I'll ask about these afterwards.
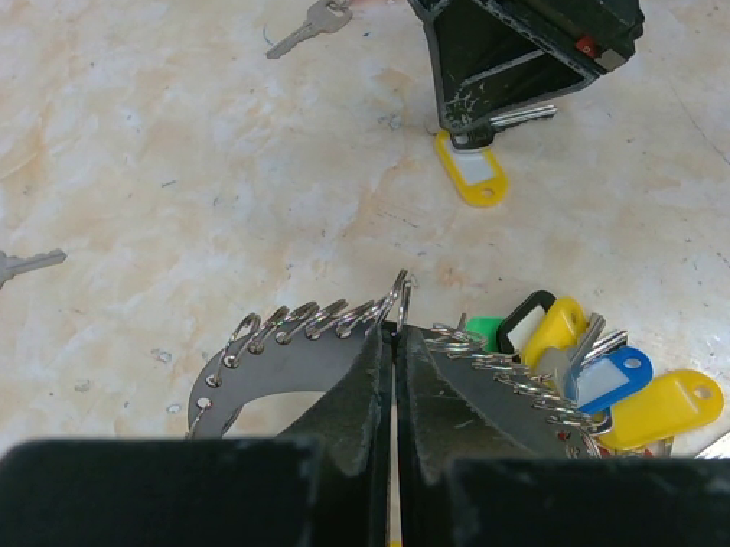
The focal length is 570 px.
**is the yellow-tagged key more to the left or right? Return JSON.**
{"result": "right"}

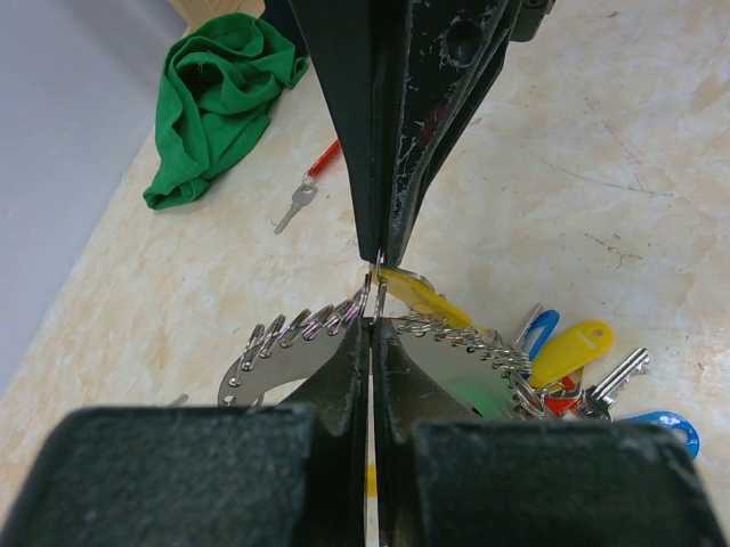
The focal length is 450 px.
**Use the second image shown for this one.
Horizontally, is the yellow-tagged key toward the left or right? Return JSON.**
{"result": "right"}

